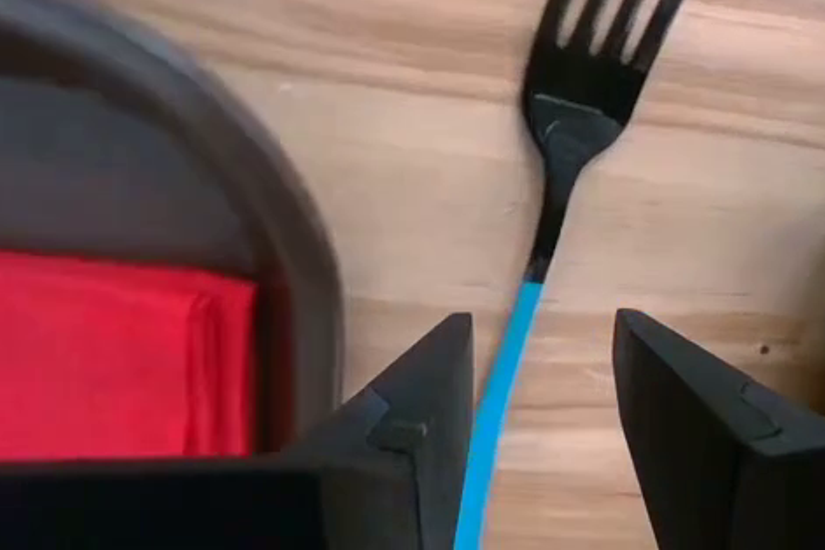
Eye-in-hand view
Query: Which direction on screen, down or up, brings the fork seen at x=584, y=79 to the red napkin seen at x=84, y=354?
Result: down
Query: With the gripper held fixed, is a leftward move what the fork seen at x=584, y=79 needs to line up with it? (Y/N)
Result: Y
Query: From the camera's view, does the red napkin seen at x=84, y=354 sit left or right of the gripper?
Result: left
